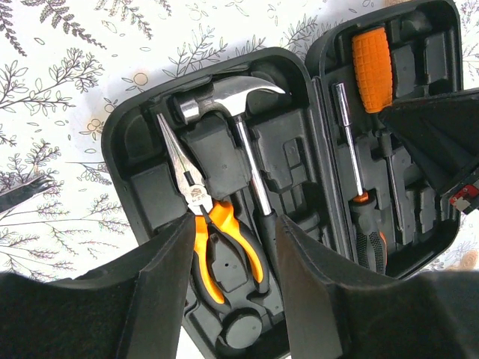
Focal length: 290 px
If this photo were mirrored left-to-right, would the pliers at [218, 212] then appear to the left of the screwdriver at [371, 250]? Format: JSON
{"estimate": "no"}
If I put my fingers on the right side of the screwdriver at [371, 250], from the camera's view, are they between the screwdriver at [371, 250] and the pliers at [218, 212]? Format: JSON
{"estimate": "no"}
